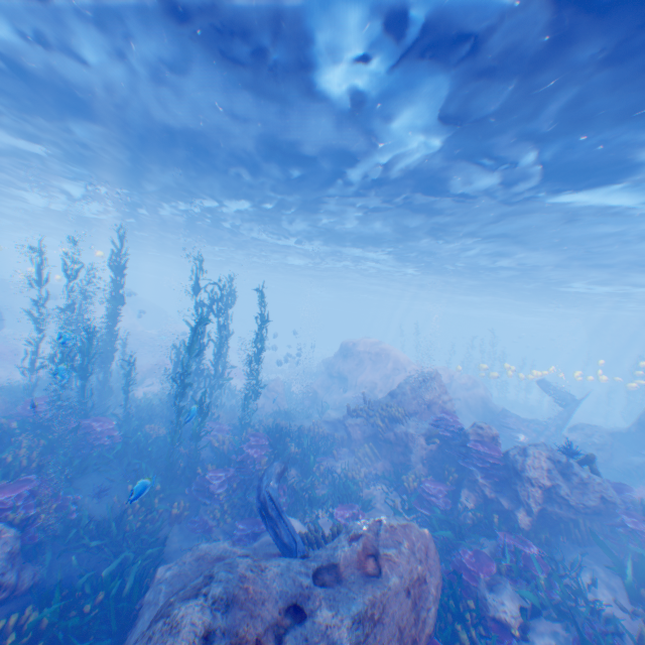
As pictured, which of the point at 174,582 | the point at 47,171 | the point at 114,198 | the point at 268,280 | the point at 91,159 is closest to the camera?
the point at 174,582

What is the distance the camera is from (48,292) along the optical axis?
13.0 meters

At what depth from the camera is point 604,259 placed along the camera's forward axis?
20719 millimetres

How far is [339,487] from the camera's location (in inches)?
441

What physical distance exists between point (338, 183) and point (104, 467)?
14491 mm

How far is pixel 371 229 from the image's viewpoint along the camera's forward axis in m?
21.1

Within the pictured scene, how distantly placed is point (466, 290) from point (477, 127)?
32133 millimetres

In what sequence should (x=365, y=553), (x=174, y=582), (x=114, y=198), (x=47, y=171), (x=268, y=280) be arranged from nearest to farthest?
(x=365, y=553) < (x=174, y=582) < (x=47, y=171) < (x=114, y=198) < (x=268, y=280)

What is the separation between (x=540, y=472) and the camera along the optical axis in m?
9.04

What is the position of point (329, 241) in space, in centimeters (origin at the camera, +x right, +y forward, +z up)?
(52, 2548, 641)

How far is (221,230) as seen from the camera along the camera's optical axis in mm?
26656

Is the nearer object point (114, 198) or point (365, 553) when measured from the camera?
point (365, 553)

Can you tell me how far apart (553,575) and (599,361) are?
79.3 feet

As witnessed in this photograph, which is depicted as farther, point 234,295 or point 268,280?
point 268,280

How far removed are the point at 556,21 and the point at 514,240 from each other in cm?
1470

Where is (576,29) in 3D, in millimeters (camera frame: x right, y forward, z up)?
(5224, 6621, 6011)

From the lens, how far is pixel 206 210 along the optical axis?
21859mm

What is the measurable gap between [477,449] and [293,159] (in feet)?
42.3

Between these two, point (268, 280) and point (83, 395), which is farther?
point (268, 280)

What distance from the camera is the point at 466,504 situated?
9.91m

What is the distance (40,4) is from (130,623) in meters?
14.1

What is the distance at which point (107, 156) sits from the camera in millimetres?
15664

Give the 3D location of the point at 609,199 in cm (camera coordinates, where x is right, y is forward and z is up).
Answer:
(1168, 1314, 503)
